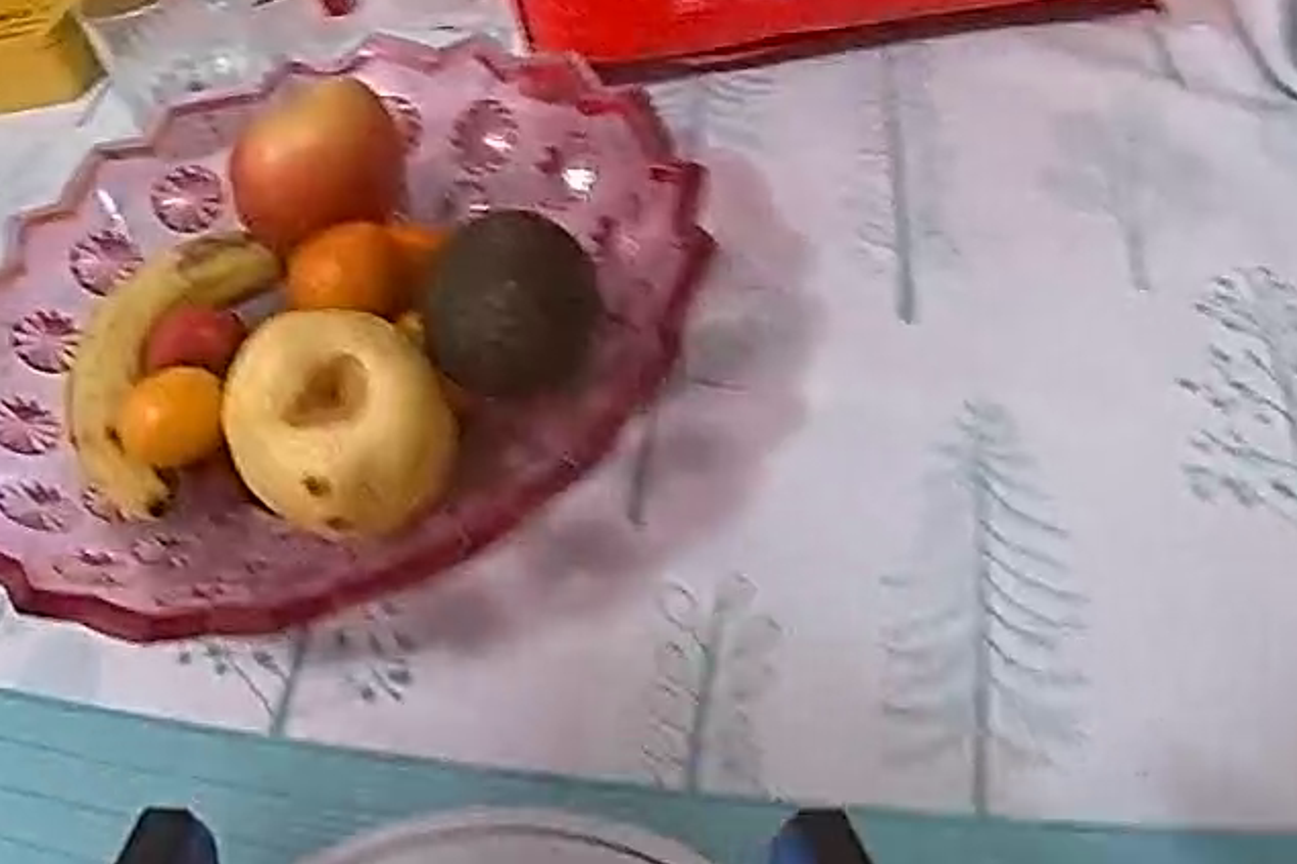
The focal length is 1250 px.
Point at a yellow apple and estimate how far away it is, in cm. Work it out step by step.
Position in the image: (340, 417)
Edges: (333, 309), (344, 540)
Size in pixels = √((344 − 333)² + (540 − 309)²) = 231 px
True size ≈ 6.9 cm
Depth = focal length × true size ÷ size in pixels = 1250 × 6.9 ÷ 231 = 37.3 cm
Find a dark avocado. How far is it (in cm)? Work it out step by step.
Position in the image: (507, 301)
Edges: (494, 211), (529, 400)
Size in pixels = √((529 − 494)² + (400 − 211)²) = 192 px
True size ≈ 6.0 cm
Depth = focal length × true size ÷ size in pixels = 1250 × 6.0 ÷ 192 = 39.1 cm
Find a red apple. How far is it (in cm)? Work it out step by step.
Position in the image: (315, 160)
Edges: (229, 193), (403, 127)
Size in pixels = √((403 − 229)² + (193 − 127)²) = 186 px
True size ≈ 6.7 cm
Depth = focal length × true size ÷ size in pixels = 1250 × 6.7 ÷ 186 = 45.0 cm
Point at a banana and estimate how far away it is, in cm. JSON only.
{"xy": [119, 344], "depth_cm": 42.3}
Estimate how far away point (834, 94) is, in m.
0.505
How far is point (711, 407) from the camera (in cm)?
41.7
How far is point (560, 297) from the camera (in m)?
0.369
